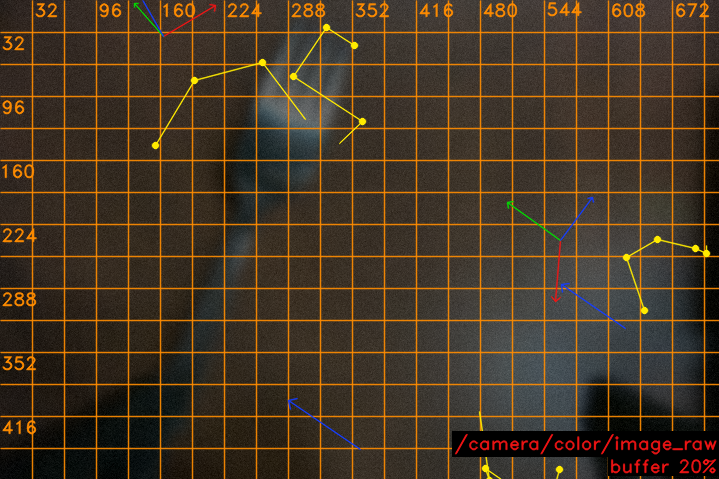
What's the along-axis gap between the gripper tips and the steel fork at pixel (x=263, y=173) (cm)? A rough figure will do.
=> 8
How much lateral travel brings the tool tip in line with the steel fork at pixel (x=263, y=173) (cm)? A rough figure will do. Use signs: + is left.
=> 4
